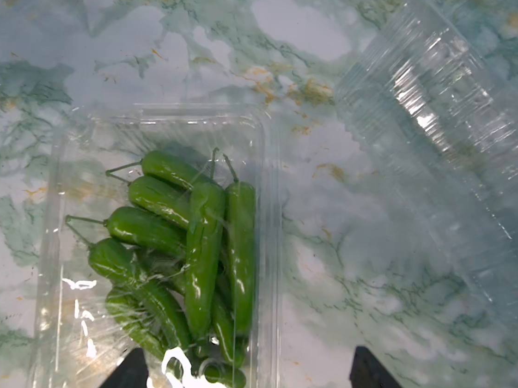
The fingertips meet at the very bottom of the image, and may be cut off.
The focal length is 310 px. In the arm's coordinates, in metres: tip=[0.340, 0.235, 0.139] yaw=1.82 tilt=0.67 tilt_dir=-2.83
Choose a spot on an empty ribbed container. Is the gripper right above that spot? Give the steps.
Empty ribbed container: at (475, 156)
Where the gripper would land: (248, 312)
Offset right in the picture ≈ 0.162 m
Offset up in the picture ≈ 0.099 m
Picture right, in the arm's axes = (cos(yaw), sin(yaw)) = (cos(1.82), sin(1.82)) = (-0.247, 0.969)
Picture up, in the arm's axes = (-sin(yaw), cos(yaw)) = (-0.969, -0.247)
Move = offset right × picture right + offset up × picture up = 0.162 × (-0.247, 0.969) + 0.099 × (-0.969, -0.247) = (-0.136, 0.133) m
Goal = tip + move = (0.340, 0.235) + (-0.136, 0.133) = (0.204, 0.368) m
Length of the move = √((-0.136)² + 0.133²) = 0.190 m
Lined up (within 0.02 m)? 0.190 ≥ 0.02, so no
